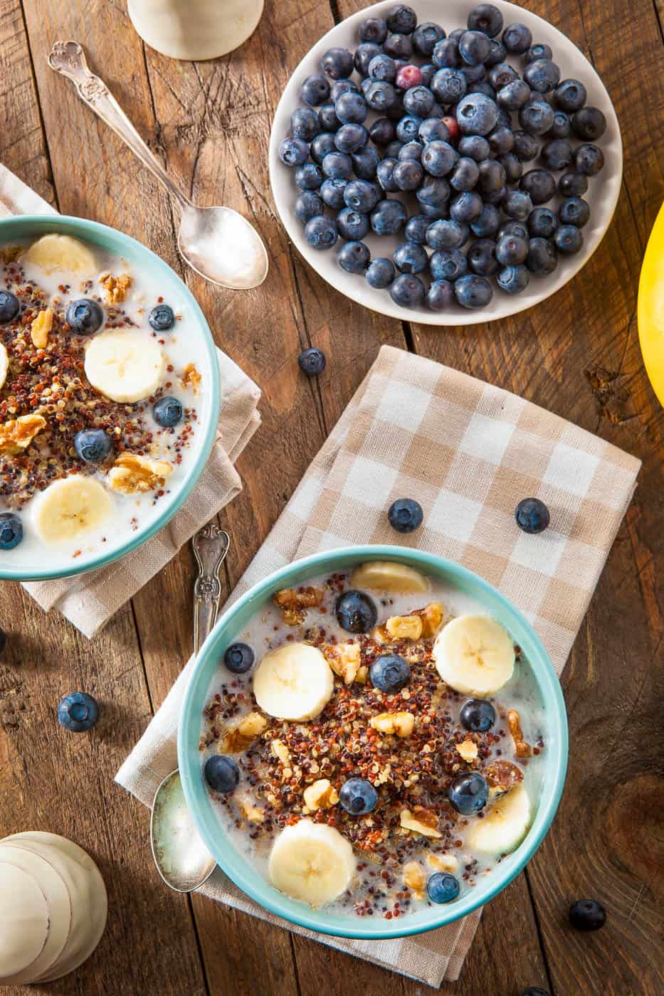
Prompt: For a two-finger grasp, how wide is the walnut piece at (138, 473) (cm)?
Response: Just about 1.5 cm.

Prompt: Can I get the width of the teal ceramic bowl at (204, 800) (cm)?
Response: roughly 14.9 cm

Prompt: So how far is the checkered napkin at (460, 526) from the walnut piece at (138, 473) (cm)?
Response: roughly 14.1 cm

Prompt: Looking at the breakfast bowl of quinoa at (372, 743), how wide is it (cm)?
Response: My estimate is 15.1 cm.

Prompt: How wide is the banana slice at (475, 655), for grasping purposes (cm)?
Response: 3.2 cm, roughly.

